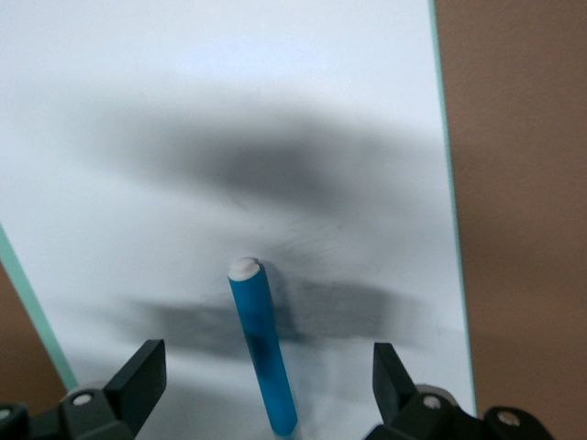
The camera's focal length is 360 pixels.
closer one? the spot at pixel (x=429, y=361) / the spot at pixel (x=189, y=84)
Tell me briefly.
The nearer one is the spot at pixel (x=189, y=84).
closer one? the spot at pixel (x=435, y=103) / the spot at pixel (x=551, y=346)
Tell me briefly.
The nearer one is the spot at pixel (x=435, y=103).
closer one? the blue marker seen at (x=261, y=344) / the spot at pixel (x=87, y=393)
Tell me briefly.
The nearer one is the spot at pixel (x=87, y=393).
What depth does the camera see the spot at pixel (x=468, y=15) at? Round it. Tell me briefly.
It's 6 inches away.
